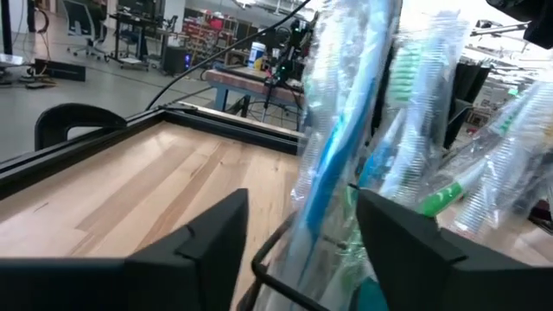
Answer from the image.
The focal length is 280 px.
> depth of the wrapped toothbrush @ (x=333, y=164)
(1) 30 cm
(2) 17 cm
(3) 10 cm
3
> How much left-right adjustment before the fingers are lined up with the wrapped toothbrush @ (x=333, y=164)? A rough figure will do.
1 cm right
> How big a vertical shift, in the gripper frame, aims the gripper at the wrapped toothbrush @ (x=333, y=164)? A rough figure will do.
2 cm up
